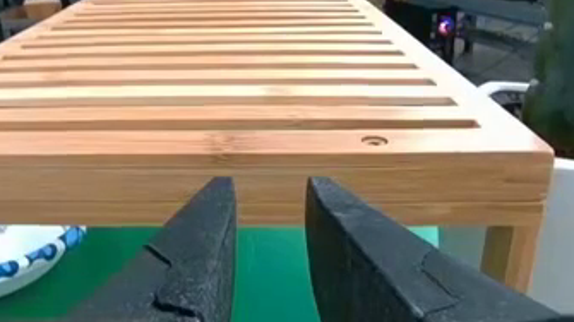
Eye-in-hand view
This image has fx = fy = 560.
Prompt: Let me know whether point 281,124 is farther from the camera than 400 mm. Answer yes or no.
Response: No

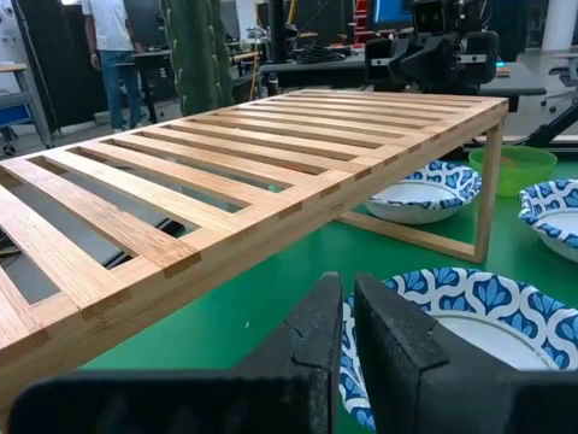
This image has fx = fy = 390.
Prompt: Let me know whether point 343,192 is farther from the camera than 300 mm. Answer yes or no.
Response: No

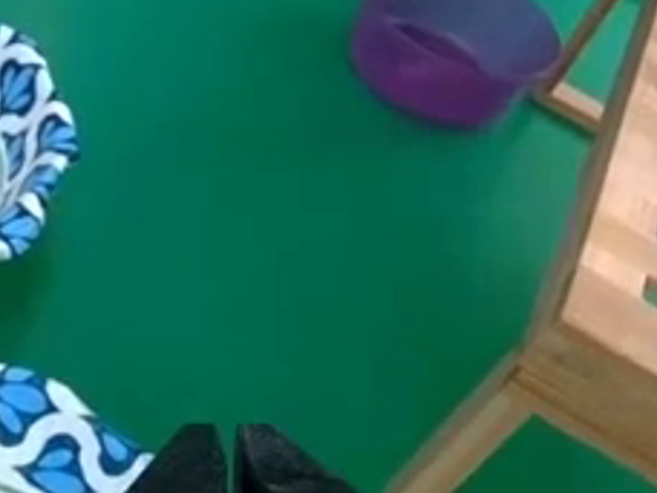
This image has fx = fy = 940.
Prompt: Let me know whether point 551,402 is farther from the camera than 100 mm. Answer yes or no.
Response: Yes

